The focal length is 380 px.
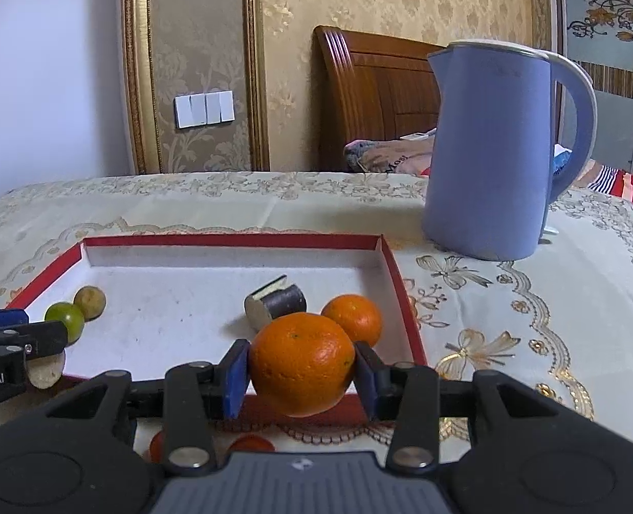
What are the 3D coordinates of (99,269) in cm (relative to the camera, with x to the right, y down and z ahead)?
(-23.3, 1.3, 36.4)

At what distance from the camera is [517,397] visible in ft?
0.249

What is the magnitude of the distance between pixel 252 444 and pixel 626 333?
1.077 ft

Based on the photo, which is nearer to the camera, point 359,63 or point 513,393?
point 513,393

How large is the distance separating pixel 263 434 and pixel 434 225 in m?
0.311

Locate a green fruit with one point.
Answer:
(66, 320)

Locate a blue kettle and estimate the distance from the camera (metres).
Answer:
[491, 151], 0.354 metres

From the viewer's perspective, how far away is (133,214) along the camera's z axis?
499mm

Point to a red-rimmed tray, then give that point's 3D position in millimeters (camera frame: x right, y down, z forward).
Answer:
[396, 284], at (64, 22, 299)

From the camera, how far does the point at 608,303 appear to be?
0.303m

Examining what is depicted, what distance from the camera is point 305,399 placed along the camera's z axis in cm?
11.9

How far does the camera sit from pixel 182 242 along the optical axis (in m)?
0.359

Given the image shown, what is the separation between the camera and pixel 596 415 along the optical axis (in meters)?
0.191

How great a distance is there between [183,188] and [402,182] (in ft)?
1.217

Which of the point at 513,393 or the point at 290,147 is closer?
the point at 513,393

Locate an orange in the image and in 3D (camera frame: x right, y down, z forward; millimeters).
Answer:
(303,366), at (-4, 35, 120)

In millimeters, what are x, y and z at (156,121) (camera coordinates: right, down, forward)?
(-426, -366, 917)

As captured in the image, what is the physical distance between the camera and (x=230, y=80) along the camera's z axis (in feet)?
3.283

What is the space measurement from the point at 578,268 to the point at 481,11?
1961 millimetres

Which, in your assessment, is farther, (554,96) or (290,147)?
(290,147)

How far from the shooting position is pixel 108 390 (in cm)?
7.6
